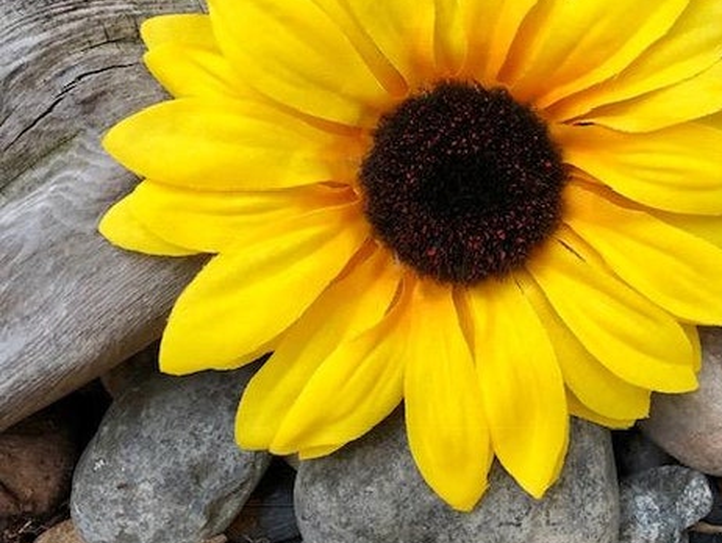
I want to know how far the flower disc florets is from the camera. A rough figure will do. Reply in plain English. Depth: 15 inches.
I want to know how far the pebble at [452, 540] is from the camera. A rough figure will do. Reply in plain English. Roughly 16 inches.
1 inch wide hole, the flower disc florets pass or not no
